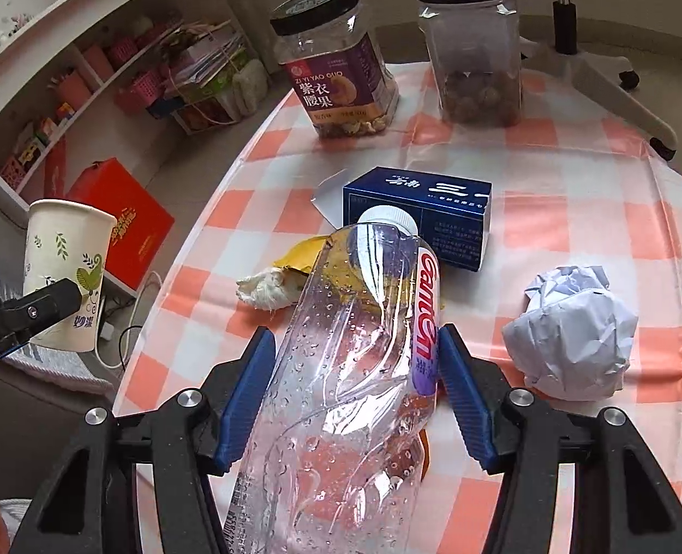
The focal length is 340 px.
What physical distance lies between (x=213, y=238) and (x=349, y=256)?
0.285 metres

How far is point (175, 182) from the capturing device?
1088mm

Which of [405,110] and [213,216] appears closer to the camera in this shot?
[405,110]

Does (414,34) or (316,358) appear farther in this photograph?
(414,34)

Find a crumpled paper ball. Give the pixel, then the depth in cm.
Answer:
[570,330], 13.3 cm

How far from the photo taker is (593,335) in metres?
0.128

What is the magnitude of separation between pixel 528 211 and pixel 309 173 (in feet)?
0.769

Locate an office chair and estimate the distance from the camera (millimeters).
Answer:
(570,35), 421 millimeters

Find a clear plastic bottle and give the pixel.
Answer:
(347,385)

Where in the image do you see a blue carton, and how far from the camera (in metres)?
(429, 215), 0.217 metres

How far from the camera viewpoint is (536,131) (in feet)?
0.898

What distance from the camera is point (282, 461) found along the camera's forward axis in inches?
3.56

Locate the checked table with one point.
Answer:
(630, 221)

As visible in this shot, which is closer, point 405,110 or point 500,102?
point 500,102

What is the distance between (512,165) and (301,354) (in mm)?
261

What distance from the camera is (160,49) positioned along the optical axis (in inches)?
34.60

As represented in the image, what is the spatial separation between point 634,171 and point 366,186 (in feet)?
0.828

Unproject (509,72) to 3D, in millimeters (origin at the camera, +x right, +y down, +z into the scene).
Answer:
(163, -196, 252)

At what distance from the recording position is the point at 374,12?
919 millimetres

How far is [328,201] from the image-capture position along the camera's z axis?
260mm

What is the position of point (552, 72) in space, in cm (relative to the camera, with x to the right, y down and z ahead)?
(43.0, -40.8, 48.9)

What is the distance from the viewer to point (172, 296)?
35.1cm
